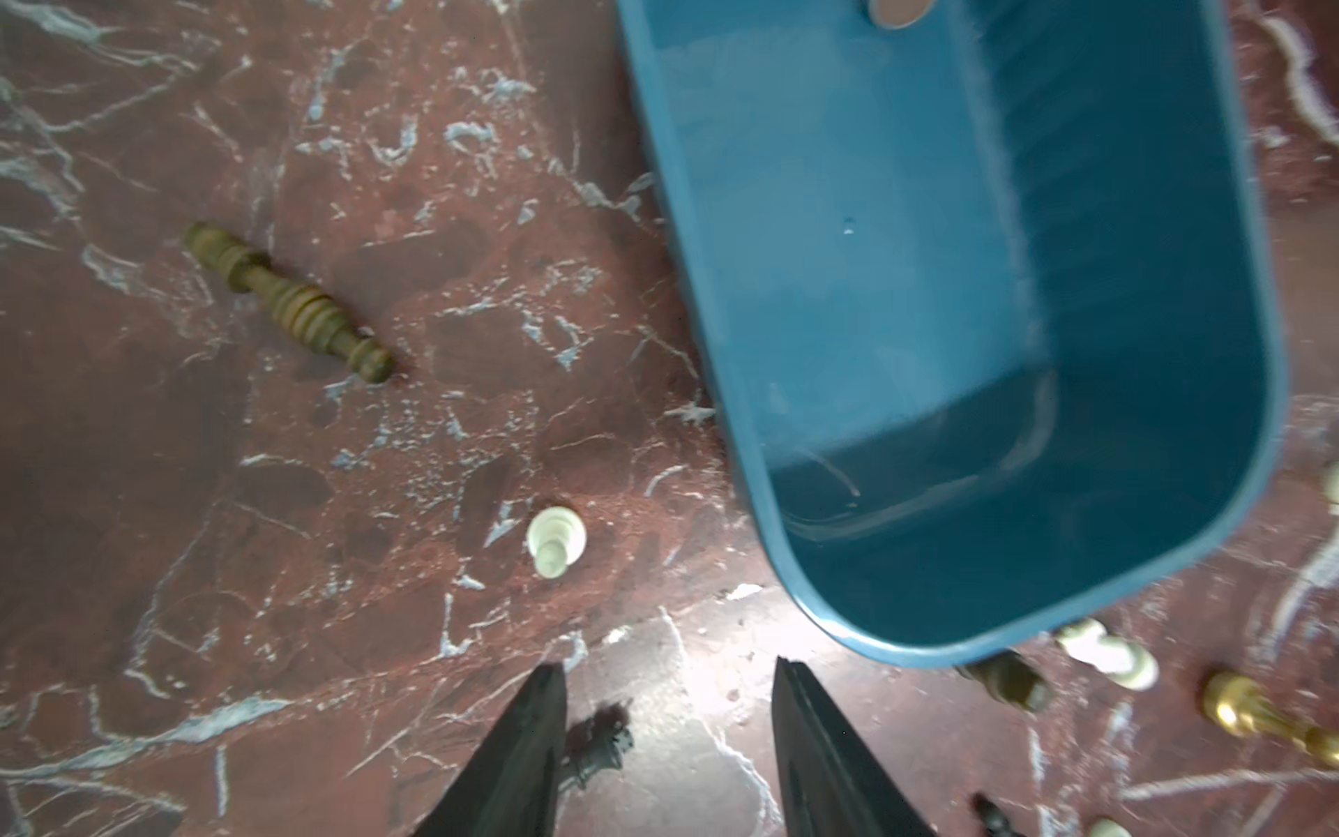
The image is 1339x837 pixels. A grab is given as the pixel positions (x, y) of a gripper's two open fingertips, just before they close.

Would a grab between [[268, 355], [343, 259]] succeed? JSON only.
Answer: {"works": true}

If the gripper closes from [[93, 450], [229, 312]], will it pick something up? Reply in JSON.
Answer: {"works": false, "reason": "misses"}

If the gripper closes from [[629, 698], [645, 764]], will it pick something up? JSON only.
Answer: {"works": false, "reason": "slips"}

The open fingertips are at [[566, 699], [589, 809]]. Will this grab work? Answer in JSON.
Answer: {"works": true}

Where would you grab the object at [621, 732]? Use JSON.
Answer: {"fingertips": [[593, 699], [611, 792]]}

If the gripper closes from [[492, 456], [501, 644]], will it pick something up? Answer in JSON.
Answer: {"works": false, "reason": "misses"}

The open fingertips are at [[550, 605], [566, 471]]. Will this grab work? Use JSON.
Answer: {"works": true}

